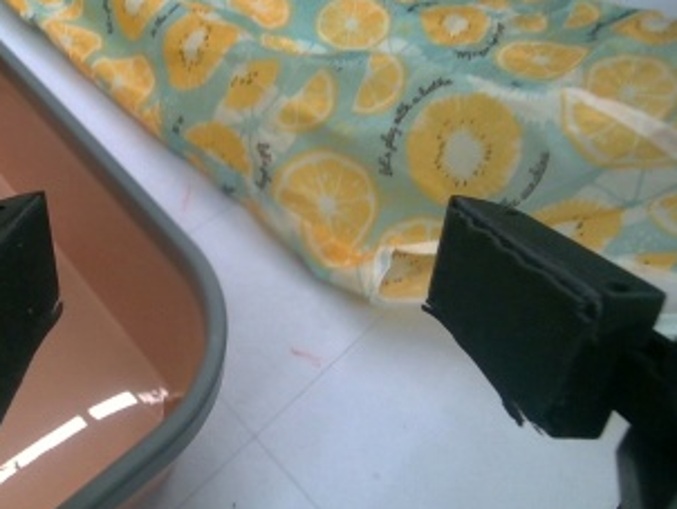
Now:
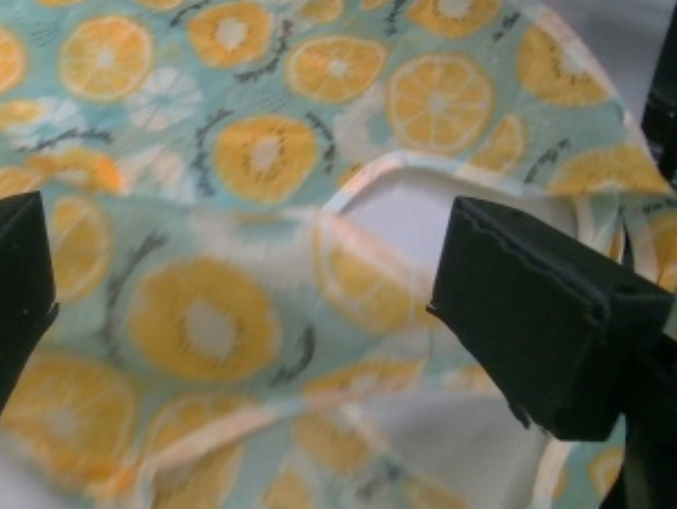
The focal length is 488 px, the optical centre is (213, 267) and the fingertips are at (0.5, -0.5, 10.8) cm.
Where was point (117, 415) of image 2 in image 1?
[361, 218]
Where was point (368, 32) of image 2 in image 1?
[570, 40]
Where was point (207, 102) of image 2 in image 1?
[431, 63]
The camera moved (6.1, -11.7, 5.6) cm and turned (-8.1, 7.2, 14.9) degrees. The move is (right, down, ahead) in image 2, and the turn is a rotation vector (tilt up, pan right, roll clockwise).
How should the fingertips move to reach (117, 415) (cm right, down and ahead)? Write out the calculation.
Match in image 1: (361, 218)
Lens distortion: small
Without the rotation = (361, 218) rotated by (8.1, -7.2, -14.9) degrees = (274, 121)
Disparity in y = 121 − 415 = -294 px
Pixels from centre = 121 − 267 = -146 px
Depth = (focal length × move down − pixels from centre × move ahead) ÷ disparity = (488 × (-11.7) − (-146) × 5.6) ÷ (-294) = (-5709.6 − (-817.6)) ÷ (-294) = -4892 ÷ (-294) = 16.6 cm
Right of the camera = (x − centre x) × depth ÷ focal length = (117 − 213) × 16.6 ÷ 488 = -3.3 cm
Down from the camera = (y − centre y) × depth ÷ focal length = (415 − 267) × 16.6 ÷ 488 = 5.0 cm
From the fingertips = (right, down, depth) − fingertips = (-3.3, 5.0, 16.6) − (0.5, -0.5, 10.8) = (-3.8, 5.5, 5.8) cm
Between the fingers? no
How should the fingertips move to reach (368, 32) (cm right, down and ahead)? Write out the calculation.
Match in image 1: (570, 40)
Lens distortion: small
Without the rotation = (570, 40) rotated by (8.1, -7.2, -14.9) degrees = (433, -109)
Disparity in y = -109 − 32 = -141 px
Pixels from centre = -109 − 267 = -376 px
Depth = (focal length × move down − pixels from centre × move ahead) ÷ disparity = (488 × (-11.7) − (-376) × 5.6) ÷ (-141) = (-5709.6 − (-2105.6)) ÷ (-141) = -3604 ÷ (-141) = 25.6 cm
Right of the camera ≈ 8.2 cm
Down from the camera ≈ -12.4 cm
From the fingertips = (right, down, depth) − fingertips = (8.2, -12.4, 25.6) − (0.5, -0.5, 10.8) = (7.7, -11.9, 14.8) cm
Between the fingers? no
